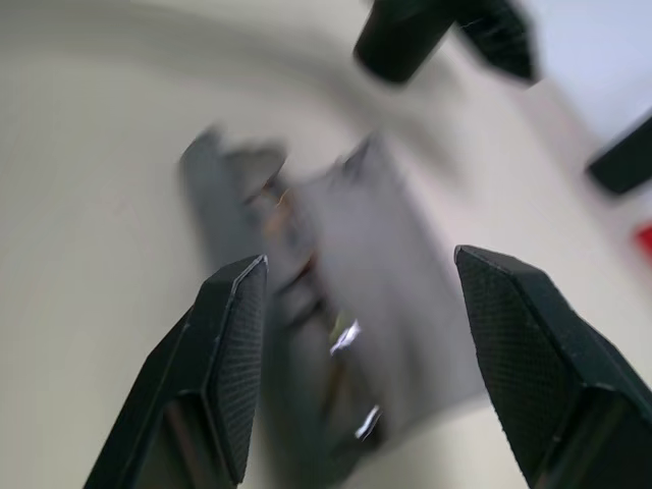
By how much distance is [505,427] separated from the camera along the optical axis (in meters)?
0.08

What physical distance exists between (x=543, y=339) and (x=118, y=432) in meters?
0.06

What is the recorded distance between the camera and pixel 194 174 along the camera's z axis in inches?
7.64

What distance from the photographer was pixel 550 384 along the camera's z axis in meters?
0.06

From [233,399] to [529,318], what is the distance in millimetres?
51

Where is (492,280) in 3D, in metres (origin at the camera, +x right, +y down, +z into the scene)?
(0.034, 0.007, 0.079)

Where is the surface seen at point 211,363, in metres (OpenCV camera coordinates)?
(-0.017, 0.018, 0.061)

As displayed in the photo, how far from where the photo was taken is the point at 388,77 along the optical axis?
34.2 centimetres

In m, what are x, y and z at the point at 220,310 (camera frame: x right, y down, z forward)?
(-0.018, 0.011, 0.069)

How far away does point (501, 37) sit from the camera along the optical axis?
19.7cm

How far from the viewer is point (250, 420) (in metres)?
0.08

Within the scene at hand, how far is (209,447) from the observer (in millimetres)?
62

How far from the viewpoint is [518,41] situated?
197 millimetres

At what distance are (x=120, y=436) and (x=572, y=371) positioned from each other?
0.06m

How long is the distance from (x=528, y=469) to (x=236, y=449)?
50 mm

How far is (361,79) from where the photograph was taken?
354 mm
